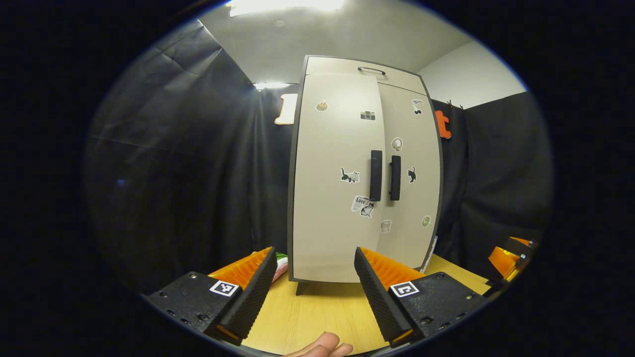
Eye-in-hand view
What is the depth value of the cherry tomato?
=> Cherry tomato not visible
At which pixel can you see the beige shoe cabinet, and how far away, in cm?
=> (364, 69), 46.7 cm
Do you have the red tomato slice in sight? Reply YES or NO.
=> NO
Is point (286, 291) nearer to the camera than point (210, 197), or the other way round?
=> Point (286, 291)
